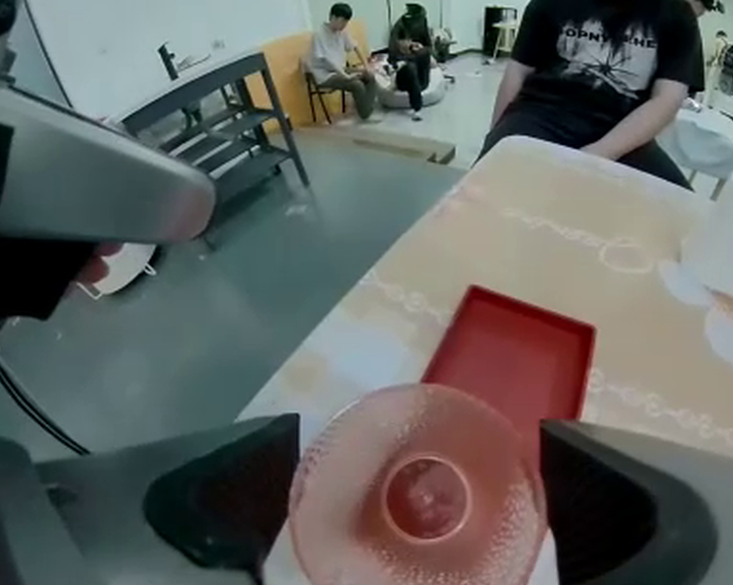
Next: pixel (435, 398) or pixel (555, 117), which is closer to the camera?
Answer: pixel (435, 398)
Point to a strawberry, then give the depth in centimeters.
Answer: This photo doesn't show any strawberry.
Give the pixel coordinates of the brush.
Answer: This photo doesn't show any brush.
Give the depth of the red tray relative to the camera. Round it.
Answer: ~19 centimeters
